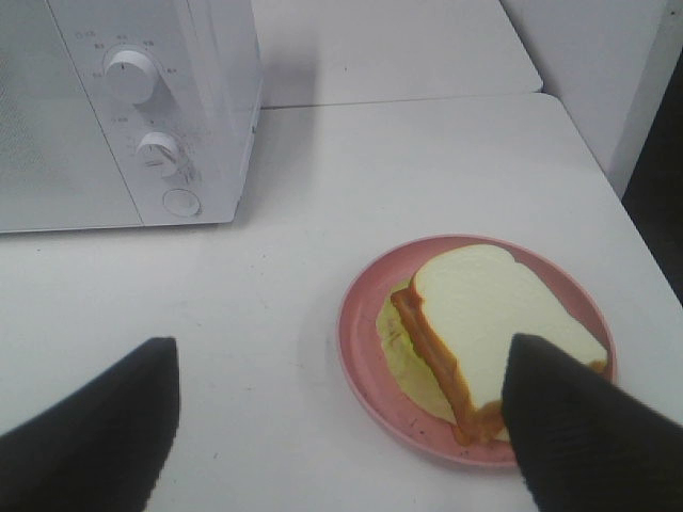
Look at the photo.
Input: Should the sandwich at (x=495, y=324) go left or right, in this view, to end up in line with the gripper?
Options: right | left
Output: left
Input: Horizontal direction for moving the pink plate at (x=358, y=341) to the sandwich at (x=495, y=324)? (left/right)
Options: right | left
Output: right
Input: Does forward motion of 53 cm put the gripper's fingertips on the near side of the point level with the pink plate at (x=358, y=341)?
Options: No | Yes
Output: No
